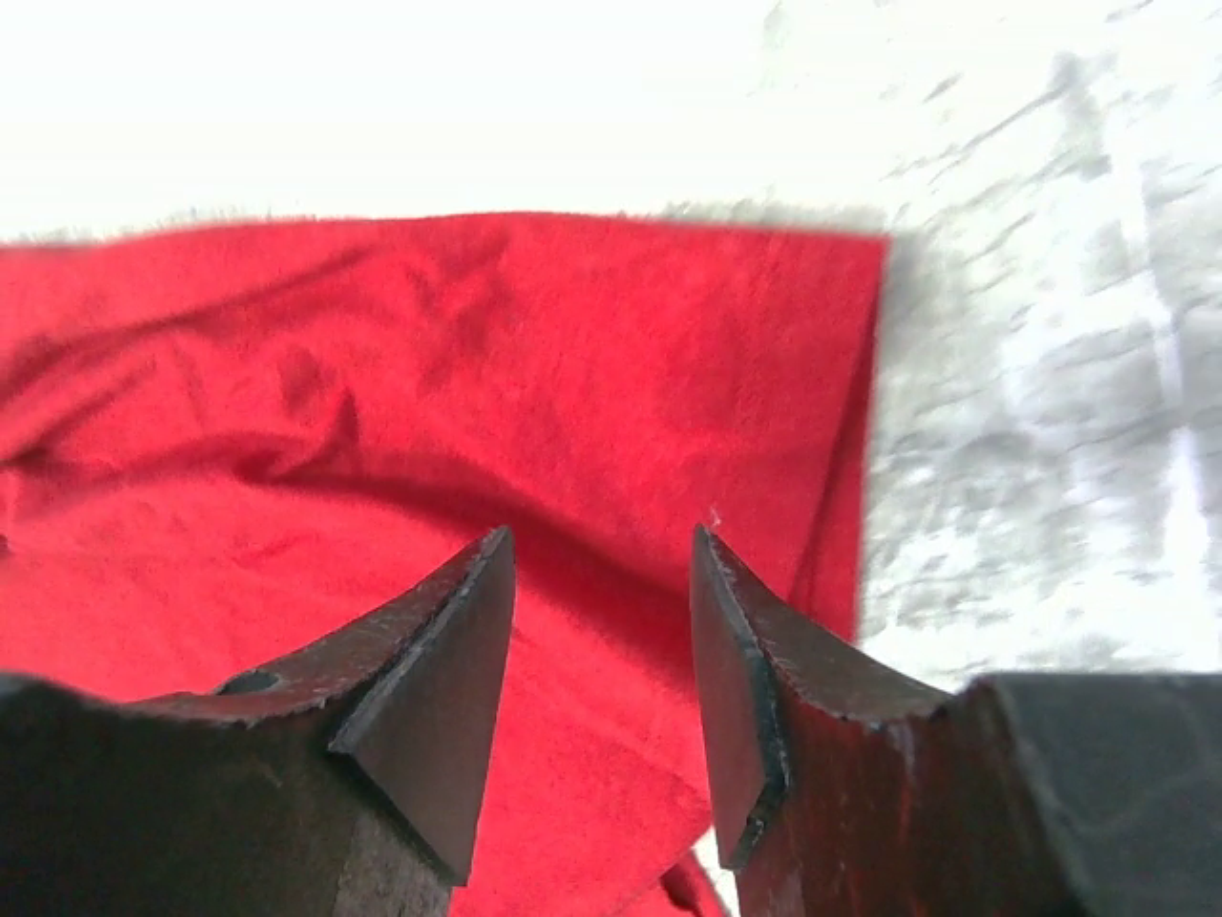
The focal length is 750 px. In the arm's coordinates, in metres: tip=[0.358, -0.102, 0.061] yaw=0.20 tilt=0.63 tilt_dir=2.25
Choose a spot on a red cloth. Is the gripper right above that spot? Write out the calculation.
Red cloth: pixel (260, 421)
Spot straight below the gripper: (664, 474)
Error right in the image ≈ -0.120 m
Error up in the image ≈ 0.005 m
Image right, in the arm's axes = (cos(yaw), sin(yaw)) = (cos(0.20), sin(0.20)) = (0.980, 0.199)
Image up, in the arm's axes = (-sin(yaw), cos(yaw)) = (-0.199, 0.980)
Move = error right · image right + error up · image up = -0.120 · (0.980, 0.199) + 0.005 · (-0.199, 0.980) = (-0.119, -0.019) m
Target = tip + move = (0.358, -0.102) + (-0.119, -0.019) = (0.239, -0.121) m
Distance to move = √((-0.119)² + (-0.019)²) = 0.121 m
Lined up (within 0.02 m)? 0.121 ≥ 0.02, so no
